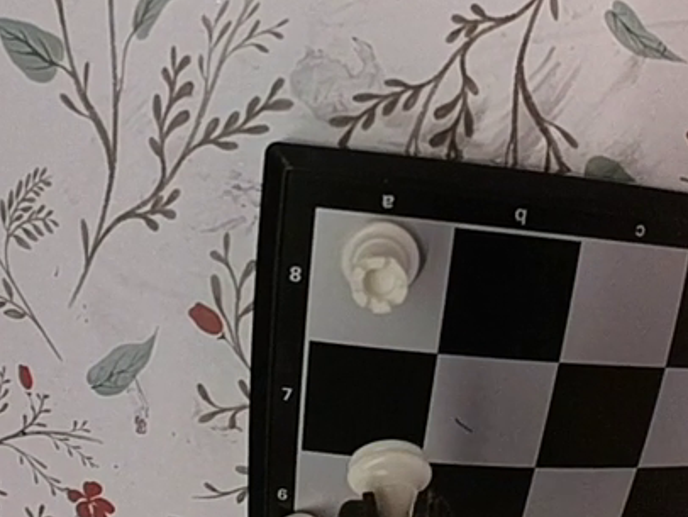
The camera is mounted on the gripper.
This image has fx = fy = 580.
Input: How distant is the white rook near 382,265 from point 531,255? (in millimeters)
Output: 45 mm
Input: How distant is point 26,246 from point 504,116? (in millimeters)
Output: 143 mm
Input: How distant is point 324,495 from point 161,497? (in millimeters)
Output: 60 mm
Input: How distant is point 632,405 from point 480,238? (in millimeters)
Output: 64 mm
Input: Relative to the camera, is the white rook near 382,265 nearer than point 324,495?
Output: yes
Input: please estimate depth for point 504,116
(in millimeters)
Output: 142 mm
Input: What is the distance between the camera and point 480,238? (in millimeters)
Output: 133 mm
